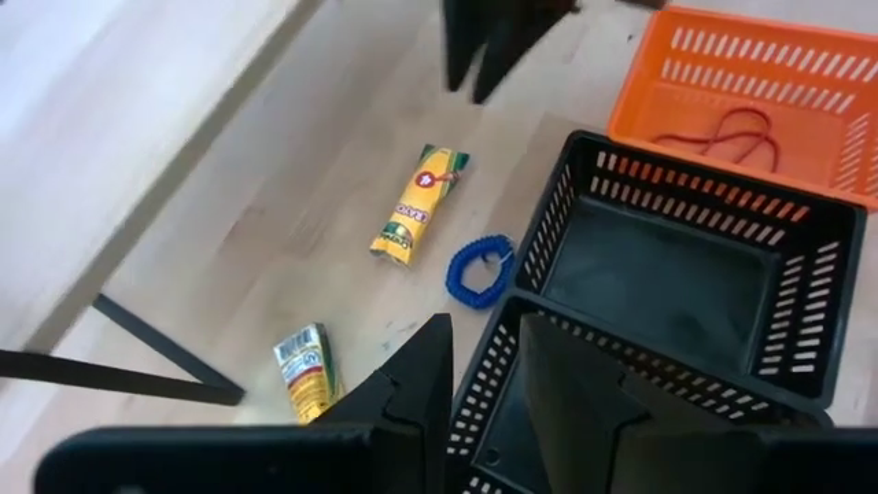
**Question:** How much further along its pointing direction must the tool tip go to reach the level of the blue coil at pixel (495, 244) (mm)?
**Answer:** 190 mm

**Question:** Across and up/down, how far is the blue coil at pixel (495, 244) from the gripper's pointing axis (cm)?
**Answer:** Right: 2.6 cm; down: 4.4 cm

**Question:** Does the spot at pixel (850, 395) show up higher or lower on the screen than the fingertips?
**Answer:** Lower

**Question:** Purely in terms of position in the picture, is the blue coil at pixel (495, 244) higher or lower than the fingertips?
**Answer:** Higher

